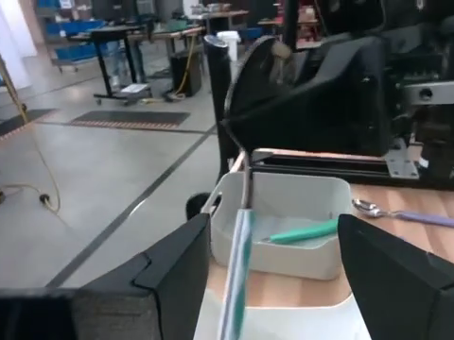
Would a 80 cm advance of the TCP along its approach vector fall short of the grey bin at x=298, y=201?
No.

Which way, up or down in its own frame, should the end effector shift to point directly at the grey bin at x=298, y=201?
Down.

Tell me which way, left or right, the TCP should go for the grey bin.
Right.

